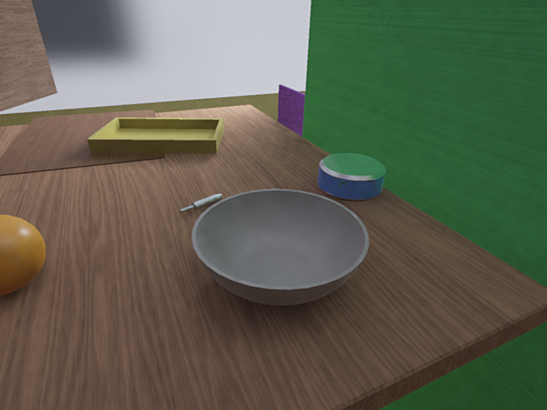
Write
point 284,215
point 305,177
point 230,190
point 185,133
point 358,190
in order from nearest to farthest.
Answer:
point 284,215
point 358,190
point 230,190
point 305,177
point 185,133

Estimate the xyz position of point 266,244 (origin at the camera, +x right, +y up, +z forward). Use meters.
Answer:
(-0.007, -0.039, 0.338)

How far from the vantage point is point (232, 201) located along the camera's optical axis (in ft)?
1.09

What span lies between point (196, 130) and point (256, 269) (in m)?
0.42

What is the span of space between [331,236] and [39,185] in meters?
0.39

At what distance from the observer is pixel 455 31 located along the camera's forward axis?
1.644ft

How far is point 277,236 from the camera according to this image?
34.4 centimetres

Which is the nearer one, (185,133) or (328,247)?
(328,247)

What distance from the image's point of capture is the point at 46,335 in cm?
24.6

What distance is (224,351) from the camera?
0.24 metres

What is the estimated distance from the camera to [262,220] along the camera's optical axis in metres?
0.35

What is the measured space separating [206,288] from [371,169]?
25.4 cm

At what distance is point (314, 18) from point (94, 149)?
1.929 ft

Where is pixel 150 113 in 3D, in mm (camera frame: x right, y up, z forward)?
(-272, 203, 759)

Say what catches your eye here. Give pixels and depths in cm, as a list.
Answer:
- bowl (279,245): 33.7 cm
- plug (203,202): 40.4 cm
- can (351,176): 41.2 cm
- tray (158,131): 64.1 cm

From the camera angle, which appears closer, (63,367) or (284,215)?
(63,367)

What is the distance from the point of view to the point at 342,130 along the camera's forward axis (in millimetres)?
797

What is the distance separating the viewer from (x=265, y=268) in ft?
1.01
